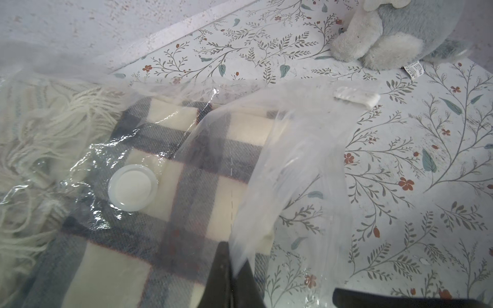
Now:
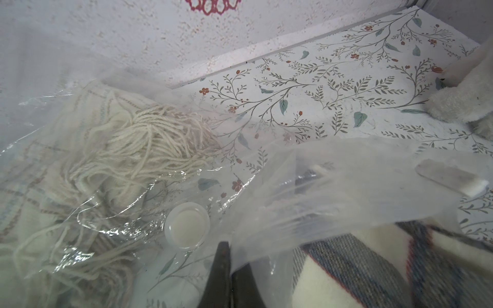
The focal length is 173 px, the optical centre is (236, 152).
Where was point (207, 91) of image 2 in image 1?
[150, 67]
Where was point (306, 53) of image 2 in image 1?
[238, 20]
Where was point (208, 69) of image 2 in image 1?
[149, 48]
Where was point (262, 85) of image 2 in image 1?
[201, 54]
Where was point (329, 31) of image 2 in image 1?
out of view
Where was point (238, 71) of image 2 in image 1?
[178, 45]
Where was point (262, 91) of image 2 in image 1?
[202, 60]
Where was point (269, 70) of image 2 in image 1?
[206, 40]
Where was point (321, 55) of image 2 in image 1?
[250, 20]
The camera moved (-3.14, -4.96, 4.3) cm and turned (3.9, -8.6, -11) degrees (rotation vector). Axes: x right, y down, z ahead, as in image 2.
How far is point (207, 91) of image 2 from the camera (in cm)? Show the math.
Same point in image 1: (150, 67)
Lens distortion: small, but non-square pixels can throw off triangulation
Estimated depth ≈ 33.7 cm
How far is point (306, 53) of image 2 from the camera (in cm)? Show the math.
Same point in image 1: (238, 20)
Lens distortion: small, but non-square pixels can throw off triangulation
Estimated depth ≈ 35.6 cm
